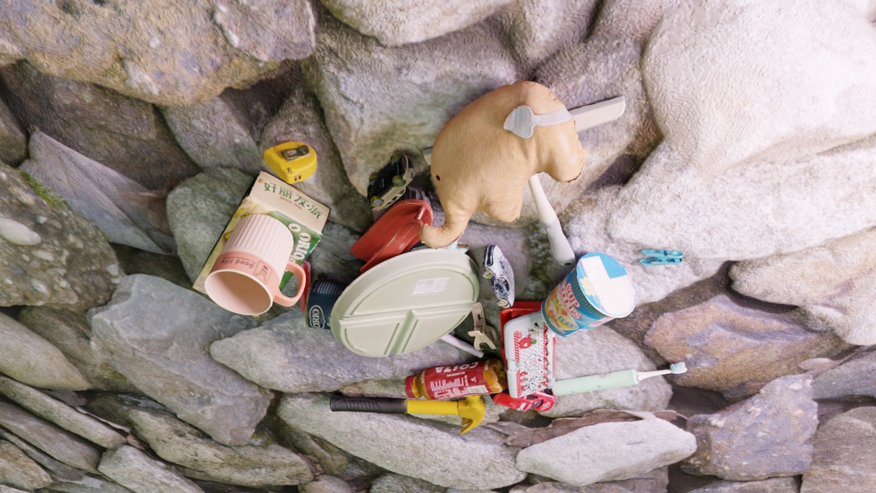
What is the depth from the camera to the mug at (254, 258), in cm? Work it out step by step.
Edge pixels: (203, 281), (305, 281)
Actual span across the line of sight ≈ 13.1 cm
Apparent span = 305 - 203 = 102 px
Focal length ≈ 630 px
Depth = focal length × actual span / apparent span = 630 × 13.1 / 102 = 80.9 cm
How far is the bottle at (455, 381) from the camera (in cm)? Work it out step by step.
Edge pixels: (404, 387), (505, 374)
Actual span across the line of sight ≈ 17.6 cm
Apparent span = √((505 - 404)² + (387 - 374)²) = 102 px
Depth = focal length × actual span / apparent span = 630 × 17.6 / 102 = 108.7 cm
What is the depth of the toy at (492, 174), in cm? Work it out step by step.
Edge pixels: (419, 236), (575, 128)
Actual span across the line of sight ≈ 21.7 cm
Apparent span = √((575 - 419)² + (236 - 128)²) = 190 px
Depth = focal length × actual span / apparent span = 630 × 21.7 / 190 = 72.0 cm
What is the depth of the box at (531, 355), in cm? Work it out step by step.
Edge pixels: (525, 301), (533, 394)
Actual span across the line of sight ≈ 14.8 cm
Apparent span = √((533 - 525)² + (394 - 301)²) = 93 px
Depth = focal length × actual span / apparent span = 630 × 14.8 / 93 = 100.3 cm
